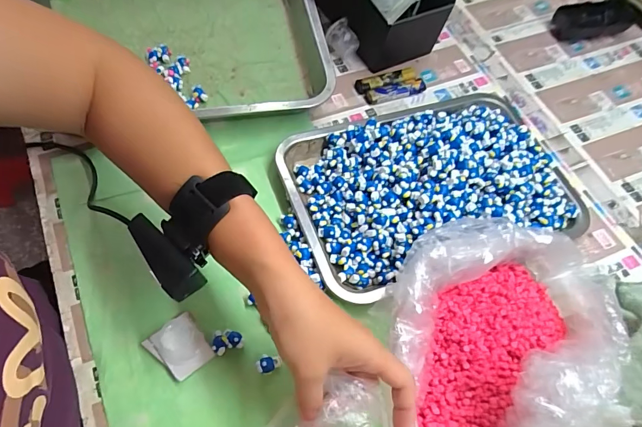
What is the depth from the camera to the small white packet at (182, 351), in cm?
34.4
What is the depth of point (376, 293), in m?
0.394
